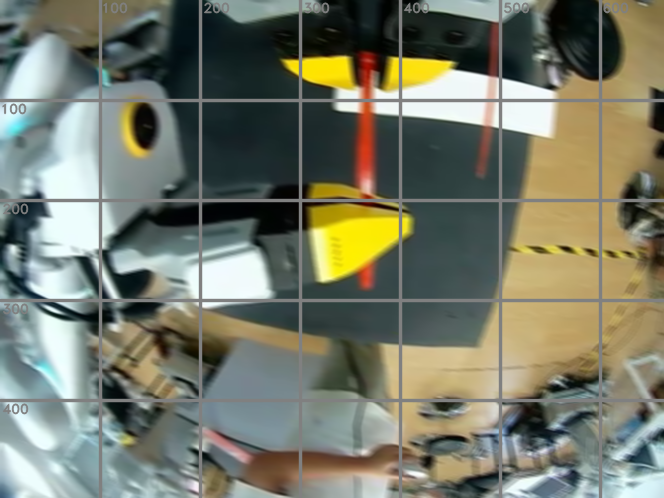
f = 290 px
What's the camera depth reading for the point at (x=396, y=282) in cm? Roughly 52.9cm.
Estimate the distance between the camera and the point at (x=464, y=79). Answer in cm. Roughly 26.1cm.
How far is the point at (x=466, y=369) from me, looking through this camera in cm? Roughly 165.0cm.
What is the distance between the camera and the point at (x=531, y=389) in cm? Roughly 166.2cm.
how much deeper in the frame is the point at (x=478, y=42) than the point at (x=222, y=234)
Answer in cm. Roughly 20.2cm.
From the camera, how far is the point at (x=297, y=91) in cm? Roughly 41.2cm.
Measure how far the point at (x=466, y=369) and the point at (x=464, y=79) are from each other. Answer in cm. Roughly 186.2cm.
